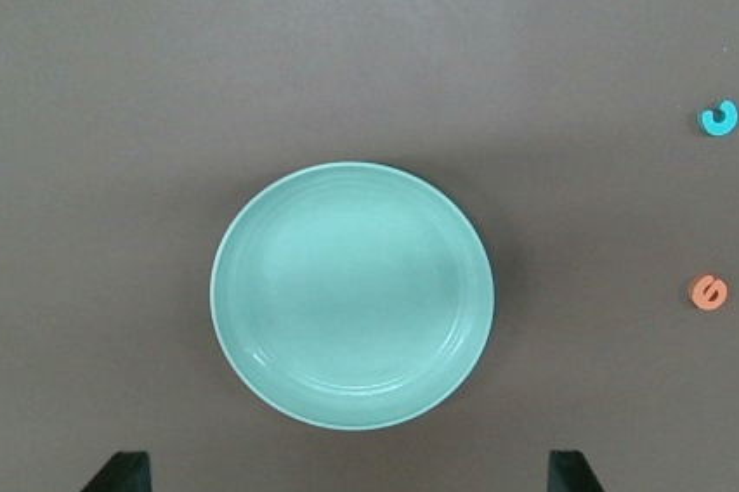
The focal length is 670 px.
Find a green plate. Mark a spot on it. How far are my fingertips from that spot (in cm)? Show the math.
Where the fingertips would meet: at (351, 465), depth ≈ 16.4 cm
Green plate: at (351, 274), depth ≈ 48.7 cm
Forward = object depth − fingertip depth = 48.7 − 16.4 = 32.3 cm
Right of the fingertips ≈ -2.0 cm
Down from the fingertips ≈ -1.7 cm
Distance = √(forward² + right² + down²) = √(32.3² + (-2.0)² + (-1.7)²) = 32.4 cm
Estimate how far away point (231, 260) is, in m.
0.47
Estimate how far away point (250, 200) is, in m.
0.45
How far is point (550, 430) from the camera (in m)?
0.52
